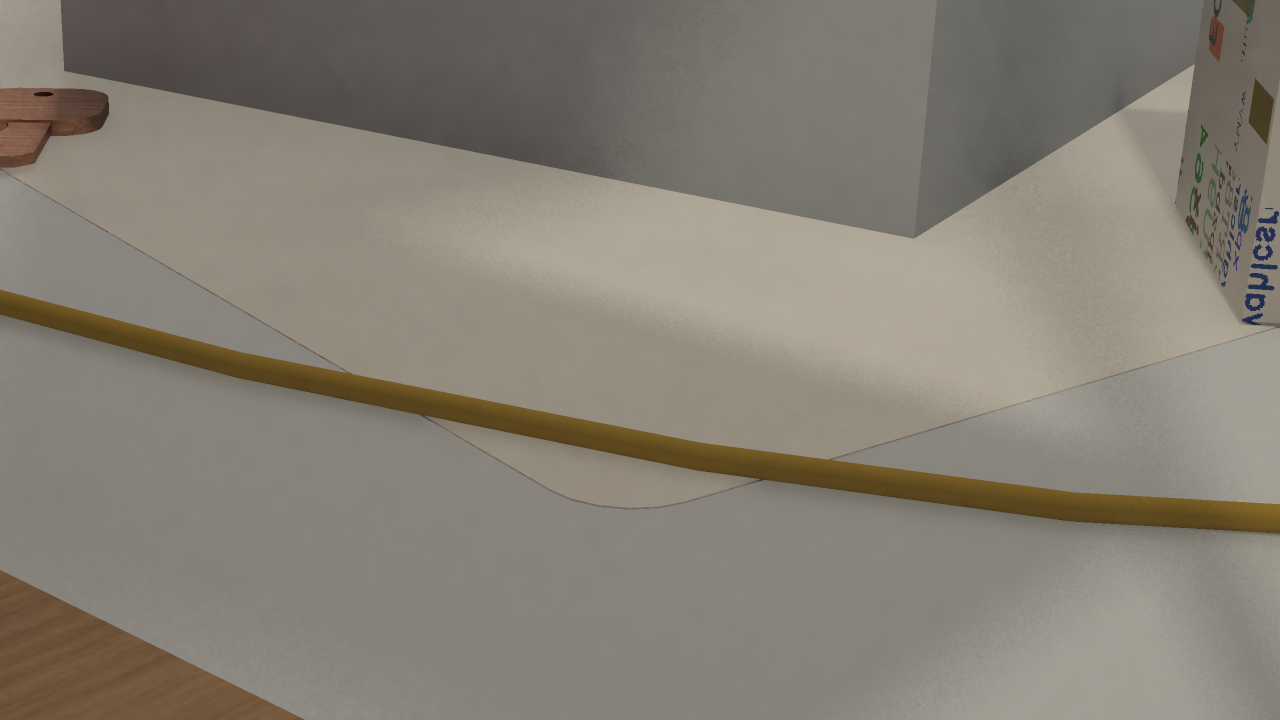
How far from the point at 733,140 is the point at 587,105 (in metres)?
0.031

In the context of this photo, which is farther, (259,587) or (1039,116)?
(1039,116)

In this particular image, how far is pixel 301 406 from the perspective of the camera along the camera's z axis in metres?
0.282

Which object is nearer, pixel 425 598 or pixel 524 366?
pixel 425 598

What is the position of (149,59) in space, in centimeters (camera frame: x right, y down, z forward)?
(-10.4, -6.4, 44.3)

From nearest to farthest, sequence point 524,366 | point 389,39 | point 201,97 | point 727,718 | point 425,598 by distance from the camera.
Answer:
point 727,718 → point 425,598 → point 524,366 → point 389,39 → point 201,97

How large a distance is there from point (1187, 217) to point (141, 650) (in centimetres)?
24.9

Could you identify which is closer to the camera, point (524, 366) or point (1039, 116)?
point (524, 366)

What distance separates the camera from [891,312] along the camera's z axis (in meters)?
0.329

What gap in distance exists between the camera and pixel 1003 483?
0.259 metres

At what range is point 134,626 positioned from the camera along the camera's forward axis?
0.727ft

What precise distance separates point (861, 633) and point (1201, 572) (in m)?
0.046

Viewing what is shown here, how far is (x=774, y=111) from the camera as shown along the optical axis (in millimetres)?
373

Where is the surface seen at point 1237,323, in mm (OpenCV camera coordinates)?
(95, -6, 332)

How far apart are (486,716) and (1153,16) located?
31.9cm

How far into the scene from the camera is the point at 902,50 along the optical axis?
0.358 m

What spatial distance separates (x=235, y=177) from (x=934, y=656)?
0.203 meters

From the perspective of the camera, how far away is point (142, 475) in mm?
258

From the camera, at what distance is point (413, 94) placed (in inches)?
16.19

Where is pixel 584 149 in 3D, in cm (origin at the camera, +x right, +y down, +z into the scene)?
(-1.1, -4.0, 39.5)

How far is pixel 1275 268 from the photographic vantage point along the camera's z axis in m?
0.327

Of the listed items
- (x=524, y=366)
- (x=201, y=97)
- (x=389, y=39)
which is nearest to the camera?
(x=524, y=366)

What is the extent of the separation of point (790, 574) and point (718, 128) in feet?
0.507
